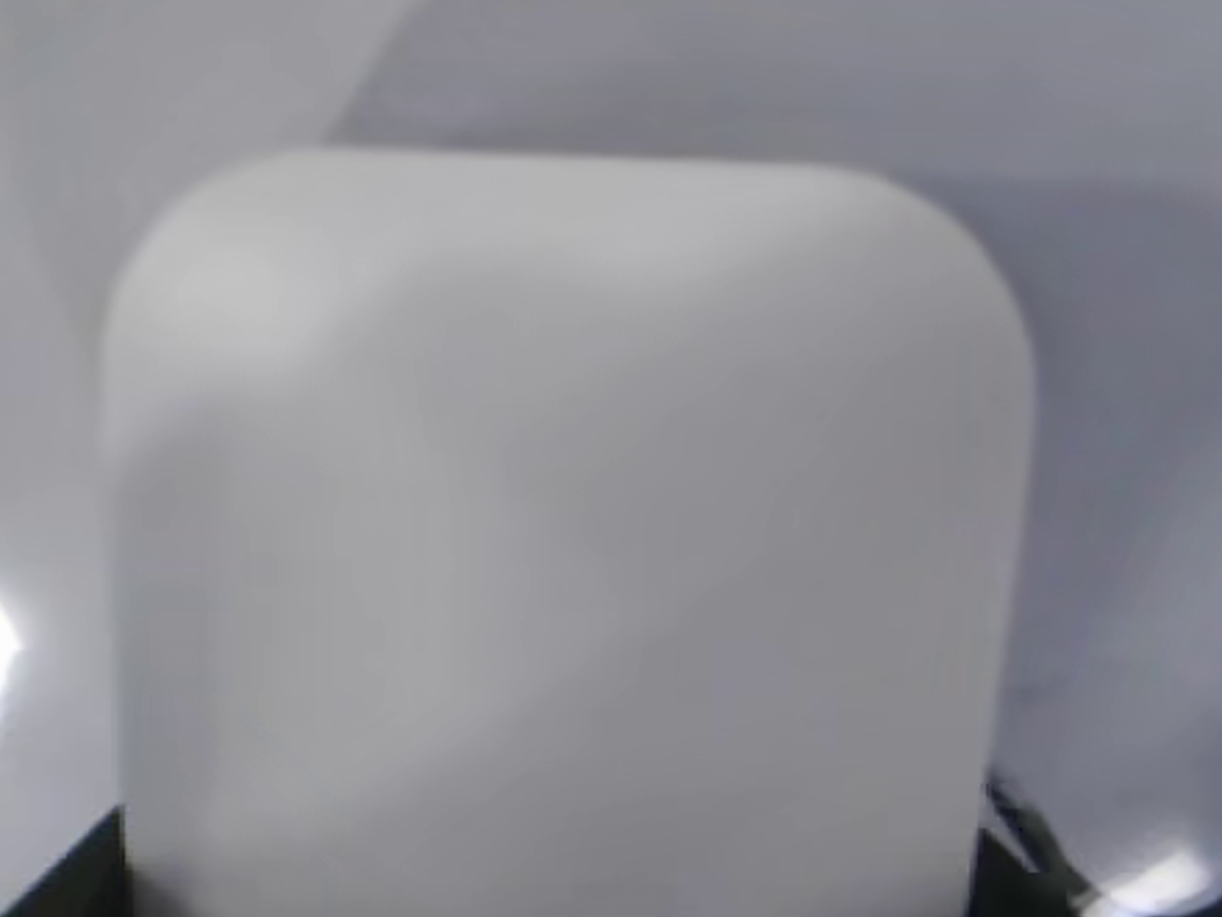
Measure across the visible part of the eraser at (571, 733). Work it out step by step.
Real size ≈ 6.0 cm
Endpoints: (123, 733), (990, 733)
Size in pixels = 990 - 123 = 867 px
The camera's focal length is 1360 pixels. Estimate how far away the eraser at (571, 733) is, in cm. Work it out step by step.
Distance = focal length * real size / size in pixels = 1360 * 6.0 / 867 = 9.4 cm
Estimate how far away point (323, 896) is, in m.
0.10
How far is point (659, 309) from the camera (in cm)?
8.7
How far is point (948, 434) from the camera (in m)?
0.09
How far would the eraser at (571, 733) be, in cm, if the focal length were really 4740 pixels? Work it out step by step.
Distance = focal length * real size / size in pixels = 4740 * 6.0 / 867 = 32.8 cm
